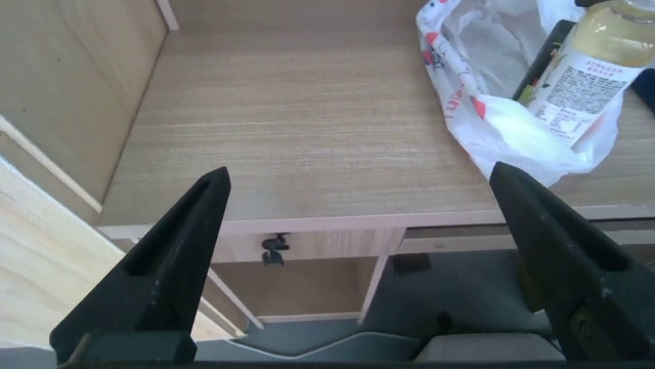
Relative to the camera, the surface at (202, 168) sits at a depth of 14 inches.
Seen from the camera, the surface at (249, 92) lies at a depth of 17 inches.
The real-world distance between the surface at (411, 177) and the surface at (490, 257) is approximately 33 inches.
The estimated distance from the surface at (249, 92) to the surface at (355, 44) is 7 inches.
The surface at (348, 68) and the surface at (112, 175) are 12 inches apart.
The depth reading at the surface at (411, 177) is 14 inches.
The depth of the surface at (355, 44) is 19 inches.
